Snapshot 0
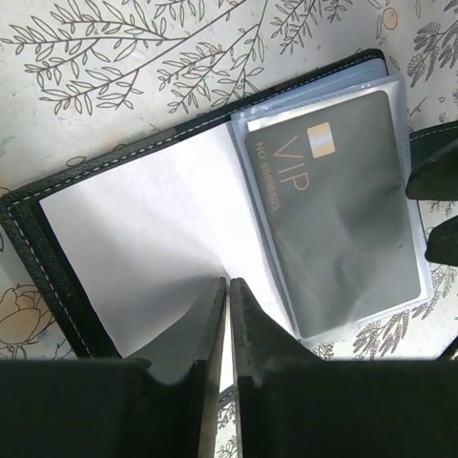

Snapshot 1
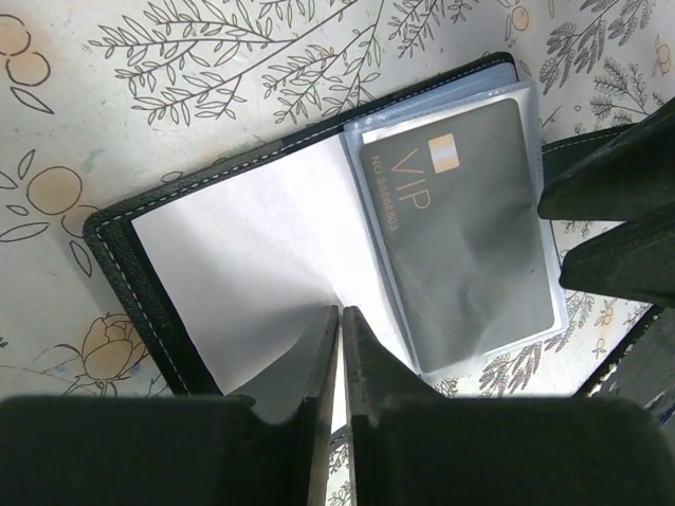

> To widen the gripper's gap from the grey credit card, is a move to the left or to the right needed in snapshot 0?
left
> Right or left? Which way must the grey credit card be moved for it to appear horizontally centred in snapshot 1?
left
